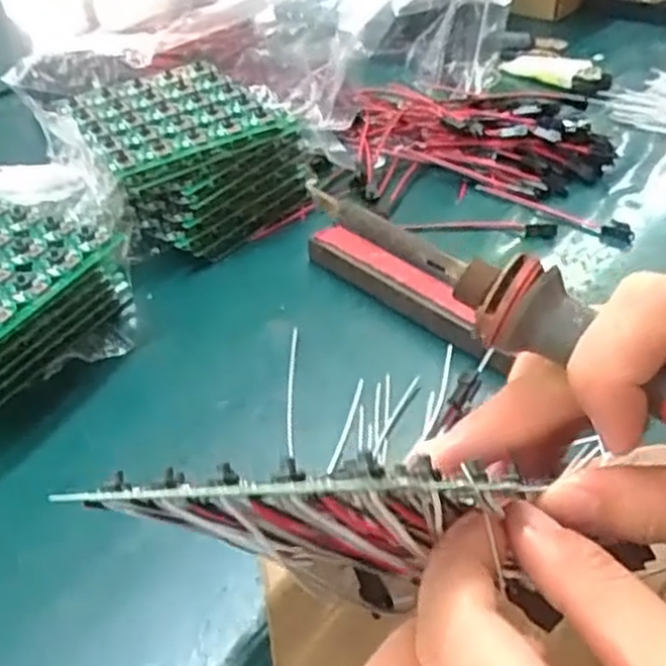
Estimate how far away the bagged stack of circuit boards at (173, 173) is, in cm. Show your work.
Endpoints: (124, 80), (226, 254)
Real size ≈ 12.6 cm
Size in the image = sqrt((226 - 124)^2 + (254 - 80)^2) = 202 px
Focal length ≈ 770 px
Distance = focal length * real size / size in the image = 770 * 12.6 / 202 = 48.0 cm
